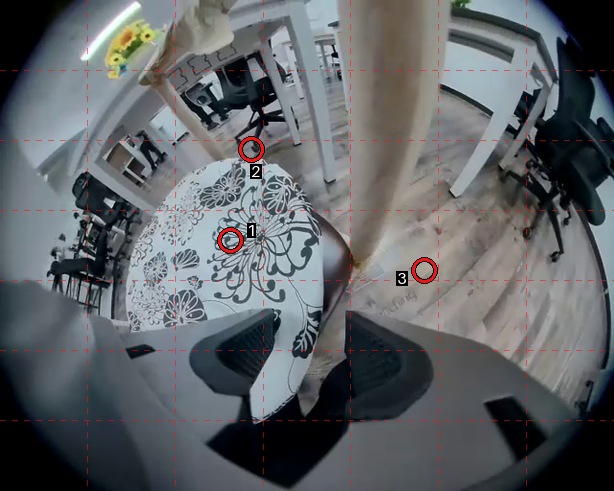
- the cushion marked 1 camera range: 175 mm
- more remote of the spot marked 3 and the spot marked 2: the spot marked 2
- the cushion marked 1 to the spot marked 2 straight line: 1237 mm
